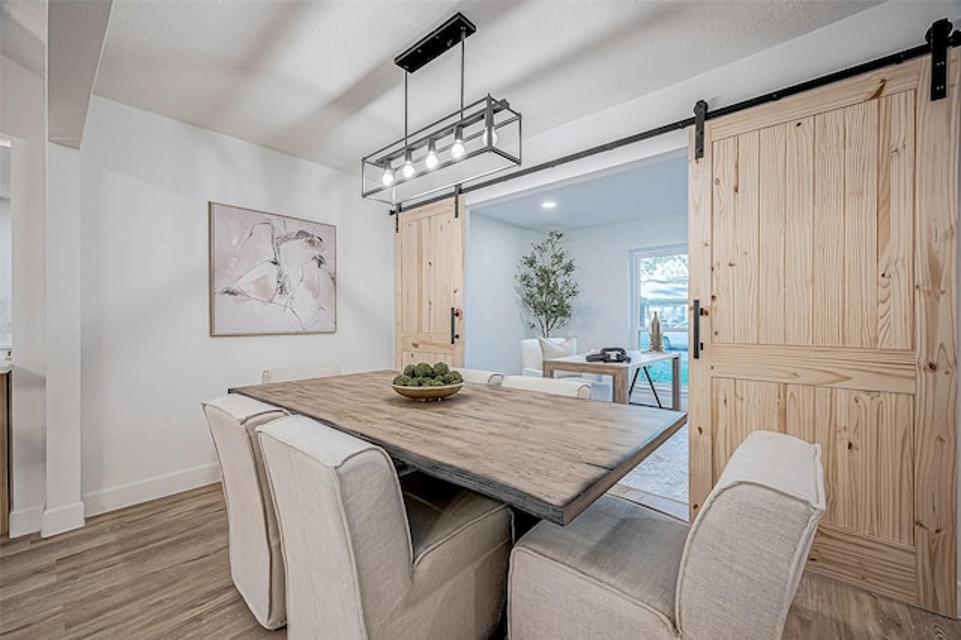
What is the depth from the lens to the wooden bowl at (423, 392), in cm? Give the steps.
Opposite edges: (392, 388), (462, 386)
Real size across the view ≈ 30.7 cm
Size in pixels = √((462 - 392)² + (388 - 386)²) = 70 px
Focal length ≈ 420 px
Distance = focal length × real size / size in pixels = 420 × 30.7 / 70 = 184.2 cm
